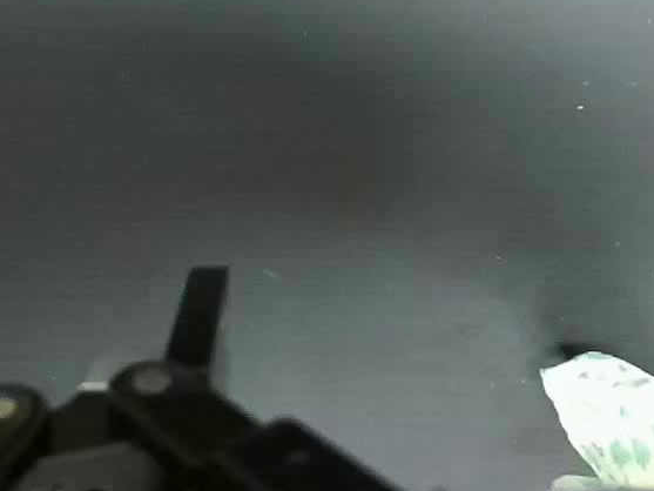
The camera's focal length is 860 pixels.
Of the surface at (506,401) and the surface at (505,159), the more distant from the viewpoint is the surface at (506,401).
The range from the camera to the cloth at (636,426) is 45.6cm.
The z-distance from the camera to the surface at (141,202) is 48.8cm.
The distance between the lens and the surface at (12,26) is 44.2cm.
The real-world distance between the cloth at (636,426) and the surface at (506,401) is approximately 10.3cm.
